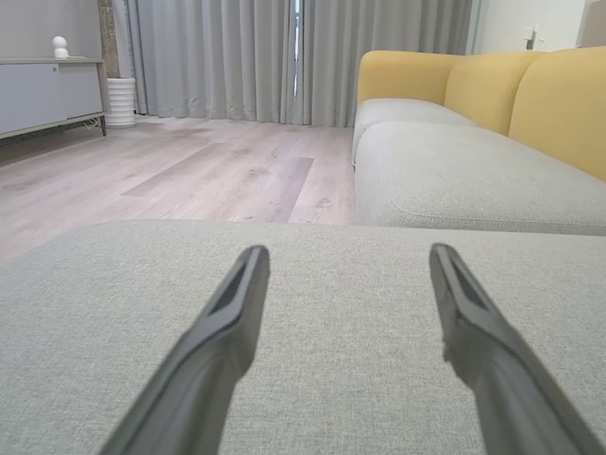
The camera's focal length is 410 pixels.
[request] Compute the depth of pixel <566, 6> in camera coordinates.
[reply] 168.9 cm
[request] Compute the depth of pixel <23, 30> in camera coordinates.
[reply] 251.2 cm
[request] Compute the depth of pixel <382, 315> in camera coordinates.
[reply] 30.9 cm
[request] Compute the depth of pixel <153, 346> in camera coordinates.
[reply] 28.5 cm
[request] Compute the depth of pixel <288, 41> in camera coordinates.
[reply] 350.8 cm
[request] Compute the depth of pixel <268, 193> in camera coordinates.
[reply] 181.9 cm
